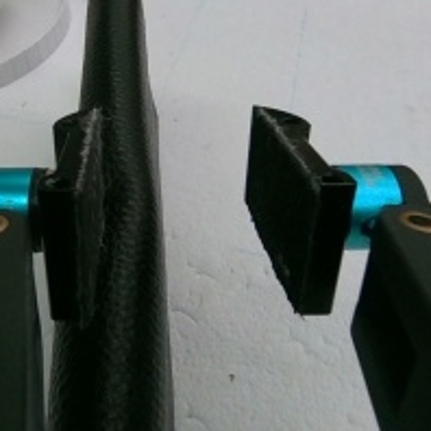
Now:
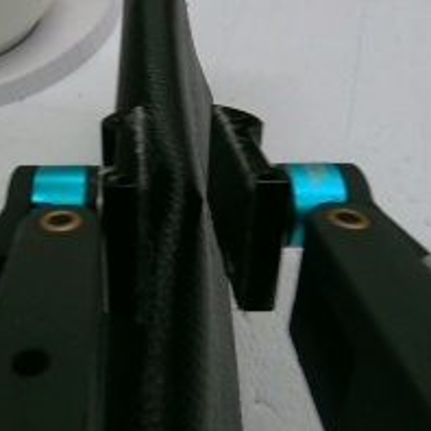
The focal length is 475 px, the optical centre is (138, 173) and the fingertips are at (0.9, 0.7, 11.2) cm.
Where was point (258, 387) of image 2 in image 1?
[191, 401]
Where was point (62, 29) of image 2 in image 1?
[10, 35]
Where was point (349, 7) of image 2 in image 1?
[286, 45]
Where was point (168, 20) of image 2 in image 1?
[133, 37]
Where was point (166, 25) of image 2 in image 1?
[131, 40]
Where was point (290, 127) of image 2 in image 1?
[229, 151]
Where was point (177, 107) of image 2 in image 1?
[138, 114]
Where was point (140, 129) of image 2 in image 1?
[90, 131]
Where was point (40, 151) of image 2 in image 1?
out of view
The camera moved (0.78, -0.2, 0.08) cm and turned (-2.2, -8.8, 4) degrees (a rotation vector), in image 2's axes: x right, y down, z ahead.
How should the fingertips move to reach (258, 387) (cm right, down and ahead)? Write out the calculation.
Match in image 1: (191, 401)
Lens distortion: small
With the camera's turn undone = (191, 401) rotated by (2.2, 8.8, -4) degrees = (281, 379)
Disparity in x = 281 - 258 = 23 px
Pixels from centre = 281 - 138 = 143 px
Depth = (focal length · move right - pixels from centre · move ahead) / disparity = (475 · 0.78 - 143 · 0.08) / 23 = (370.5 - 11.44) / 23 = 359.06 / 23 = 15.6 cm
Right of the camera = (x - centre x) · depth / focal length = (258 - 138) · 15.6 / 475 = 3.9 cm
Down from the camera = (y - centre y) · depth / focal length = (387 - 173) · 15.6 / 475 = 7.0 cm
From the fingertips = (right, down, depth) - fingertips = (3.9, 7.0, 15.6) - (0.9, 0.7, 11.2) = (3.0, 6.3, 4.4) cm
Between the fingers? no
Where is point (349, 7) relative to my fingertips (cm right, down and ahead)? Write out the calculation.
Match in image 1: (286, 45)
Lens distortion: small, but the shift is too small to rely on once the turn is undone
Depth ≈ 27.3 cm
Right of the camera = (x - centre x) · depth / focal length = (349 - 138) · 27.3 / 475 = 12.1 cm
Down from the camera = (y - centre y) · depth / focal length = (7 - 173) · 27.3 / 475 = -9.5 cm
From the fingertips = (right, down, depth) - fingertips = (12.1, -9.5, 27.3) - (0.9, 0.7, 11.2) = (11.2, -10.2, 16.1) cm
Between the fingers? no
